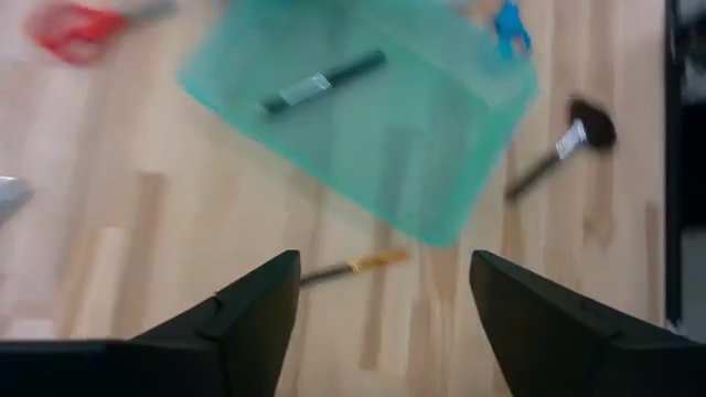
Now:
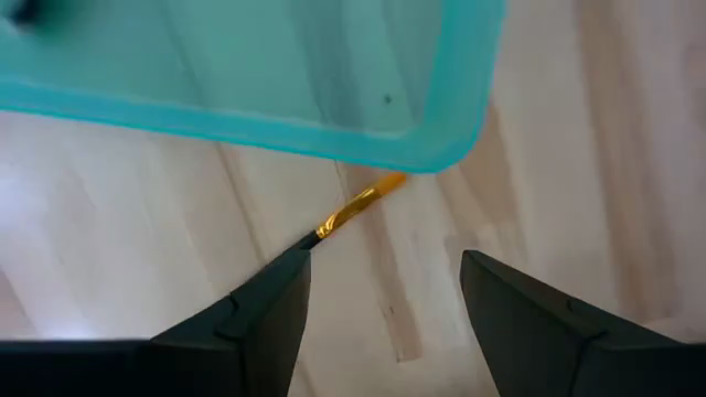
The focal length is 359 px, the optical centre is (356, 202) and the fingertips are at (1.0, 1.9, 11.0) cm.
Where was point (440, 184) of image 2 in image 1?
[421, 268]
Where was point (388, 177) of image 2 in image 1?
[396, 253]
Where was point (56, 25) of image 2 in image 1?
[287, 120]
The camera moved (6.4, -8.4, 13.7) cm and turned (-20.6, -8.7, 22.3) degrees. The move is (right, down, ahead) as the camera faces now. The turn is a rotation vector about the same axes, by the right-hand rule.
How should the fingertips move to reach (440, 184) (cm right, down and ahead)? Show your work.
In image 1: (421, 268)
Lens distortion: small
Corrected for the turn = (421, 268) rotated by (20.6, 8.7, -22.3) degrees = (476, 98)
Parallax in y = 98 - 184 = -86 px
Pixels from centre = 98 - 202 = -104 px
Depth = (focal length × move down - pixels from centre × move ahead) / parallax = (359 × (-8.4) - (-104) × 13.7) / (-86) = (-3015.6 - (-1424.8)) / (-86) = -1590.8 / (-86) = 18.5 cm
Right of the camera = (x - centre x) × depth / focal length = (440 - 356) × 18.5 / 359 = 4.3 cm
Down from the camera = (y - centre y) × depth / focal length = (184 - 202) × 18.5 / 359 = -0.9 cm
From the fingertips = (right, down, depth) - fingertips = (4.3, -0.9, 18.5) - (1.0, 1.9, 11.0) = (3.3, -2.8, 7.5) cm
If I closed now, would that point be between the fingertips? no
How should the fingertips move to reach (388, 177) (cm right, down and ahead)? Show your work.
In image 1: (396, 253)
Lens distortion: small
Corrected for the turn = (396, 253) rotated by (20.6, 8.7, -22.3) degrees = (445, 94)
Parallax in y = 94 - 177 = -83 px
Pixels from centre = 94 - 202 = -108 px
Depth = (focal length × move down - pixels from centre × move ahead) / parallax = (359 × (-8.4) - (-108) × 13.7) / (-83) = (-3015.6 - (-1479.6)) / (-83) = -1536 / (-83) = 18.5 cm
Right of the camera = (x - centre x) × depth / focal length = (388 - 356) × 18.5 / 359 = 1.6 cm
Down from the camera = (y - centre y) × depth / focal length = (177 - 202) × 18.5 / 359 = -1.3 cm
From the fingertips = (right, down, depth) - fingertips = (1.6, -1.3, 18.5) - (1.0, 1.9, 11.0) = (0.6, -3.2, 7.5) cm
If I closed now, would that point be between the fingertips? no
